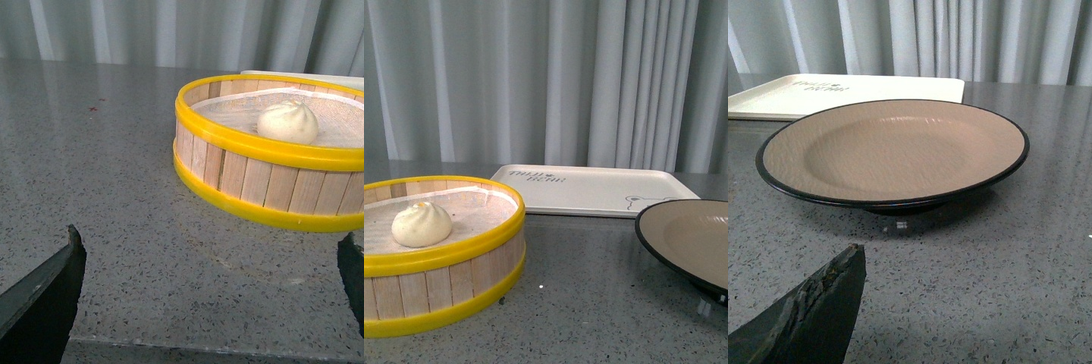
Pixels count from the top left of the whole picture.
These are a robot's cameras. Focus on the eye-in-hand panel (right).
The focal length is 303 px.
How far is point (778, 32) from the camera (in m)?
0.706
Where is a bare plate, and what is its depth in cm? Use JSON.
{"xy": [896, 148], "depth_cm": 30.8}
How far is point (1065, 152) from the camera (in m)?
0.361
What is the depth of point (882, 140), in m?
0.319
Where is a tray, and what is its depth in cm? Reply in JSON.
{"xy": [835, 91], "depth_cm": 59.2}
